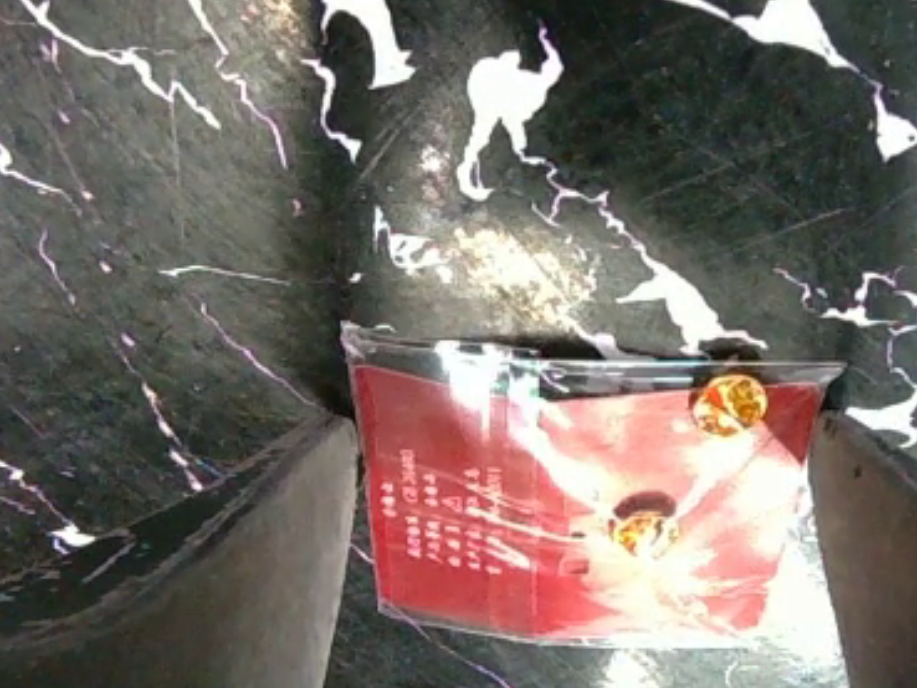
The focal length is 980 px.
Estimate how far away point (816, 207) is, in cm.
12.6
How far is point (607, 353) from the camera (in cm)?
14.1
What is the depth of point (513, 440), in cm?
14.7
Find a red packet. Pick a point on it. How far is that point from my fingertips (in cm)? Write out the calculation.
Where the fingertips would meet: pixel (587, 445), depth: about 14.9 cm
Red packet: pixel (552, 500), depth: about 15.4 cm
Forward = object depth - fingertip depth = 15.4 - 14.9 = 0.5 cm
Right of the fingertips: about -0.5 cm
Down from the fingertips: about 0.9 cm
Distance = sqrt(forward^2 + right^2 + down^2) = sqrt(0.5^2 + (-0.5)^2 + 0.9^2) = 1.1 cm
